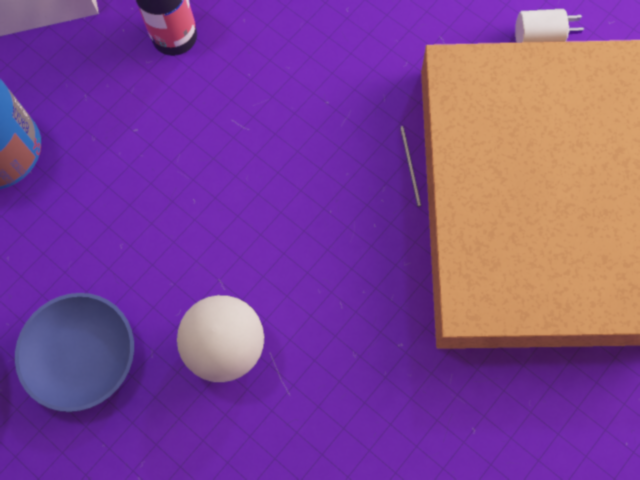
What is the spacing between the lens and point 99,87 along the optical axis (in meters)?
0.76

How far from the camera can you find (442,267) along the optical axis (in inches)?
25.71

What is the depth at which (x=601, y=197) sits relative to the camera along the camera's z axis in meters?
0.67

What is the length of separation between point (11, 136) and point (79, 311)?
0.499 feet

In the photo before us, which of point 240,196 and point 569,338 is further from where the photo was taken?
point 240,196

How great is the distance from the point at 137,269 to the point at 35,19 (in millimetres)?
259

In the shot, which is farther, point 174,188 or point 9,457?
point 174,188

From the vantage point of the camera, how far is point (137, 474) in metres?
0.65

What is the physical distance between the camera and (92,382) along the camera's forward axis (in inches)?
26.51

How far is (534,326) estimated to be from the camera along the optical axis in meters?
0.64

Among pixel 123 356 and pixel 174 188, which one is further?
pixel 174 188

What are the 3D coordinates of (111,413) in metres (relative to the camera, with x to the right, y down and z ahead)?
(-0.166, 0.138, 0.669)

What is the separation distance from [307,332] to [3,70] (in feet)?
1.22

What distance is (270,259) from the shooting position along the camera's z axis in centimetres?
70.6

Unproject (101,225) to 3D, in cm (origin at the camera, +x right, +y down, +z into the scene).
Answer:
(-18.7, -1.2, 72.0)

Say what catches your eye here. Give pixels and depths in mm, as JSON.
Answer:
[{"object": "bowl", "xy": [74, 352], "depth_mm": 682}]

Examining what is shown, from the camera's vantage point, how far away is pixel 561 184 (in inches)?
26.46

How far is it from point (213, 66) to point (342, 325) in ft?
0.88
